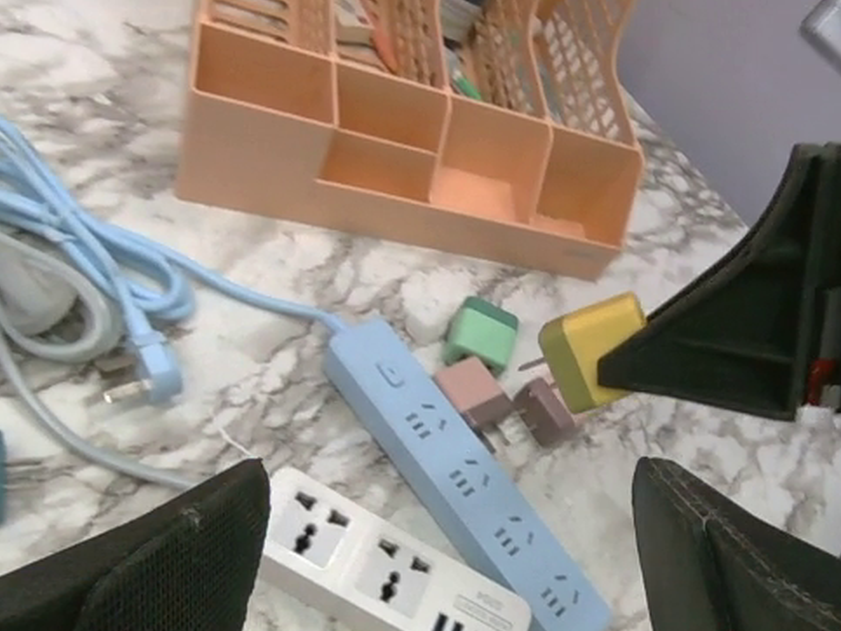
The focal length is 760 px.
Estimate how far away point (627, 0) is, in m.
0.61
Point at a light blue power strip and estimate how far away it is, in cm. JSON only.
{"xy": [467, 492], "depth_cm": 43.4}
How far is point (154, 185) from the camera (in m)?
0.48
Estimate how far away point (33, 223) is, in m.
0.41
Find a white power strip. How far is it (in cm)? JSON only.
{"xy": [343, 562], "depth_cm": 37.9}
